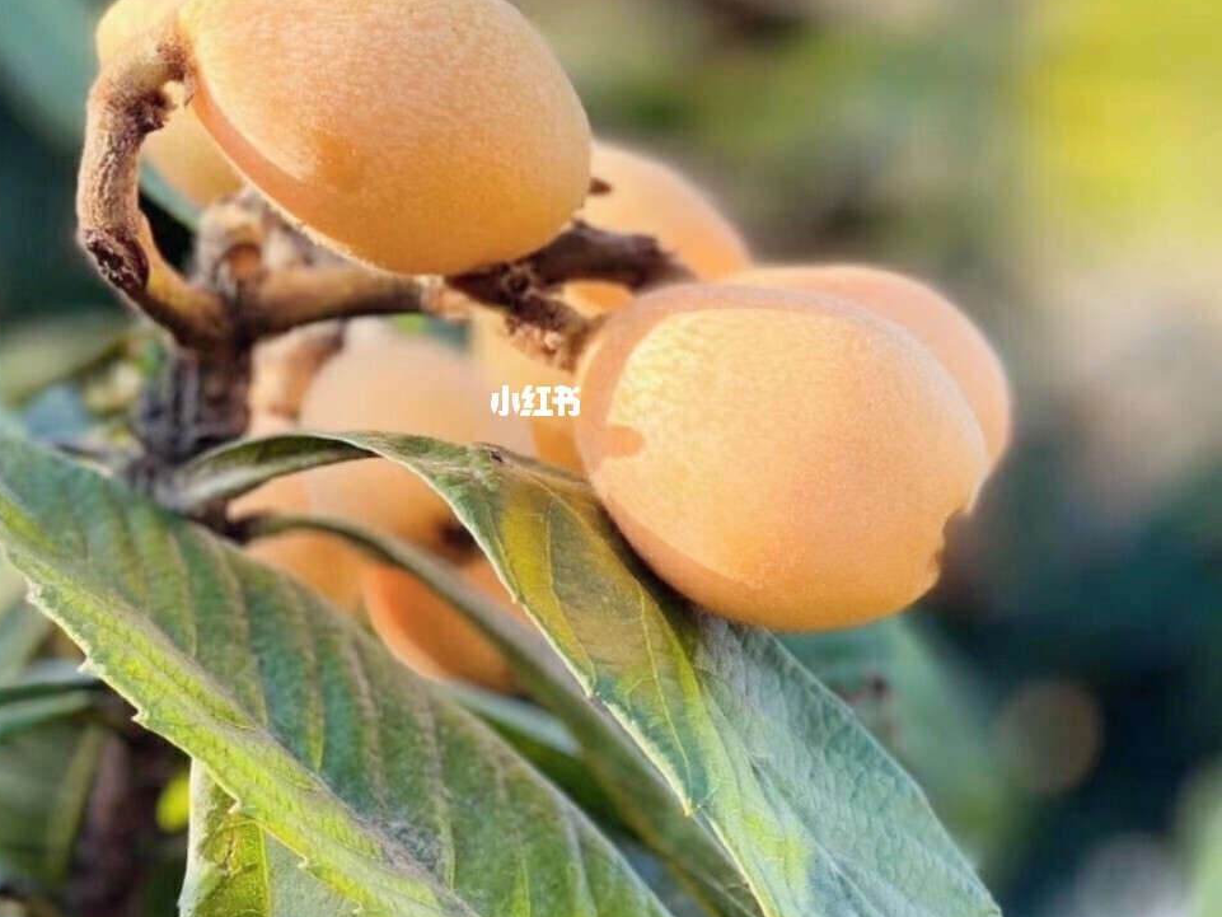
**Question:** Give the 3D distance separating the cluster of loquat @ (x=669, y=380) and the fruit on branch @ (x=389, y=110). (Unit: centimeters) Digits only.
**Answer:** 3.7

**Question:** Can u tell how long the cluster of loquat is
(Unit: centimeters) Digits only.
**Answer:** 9.5

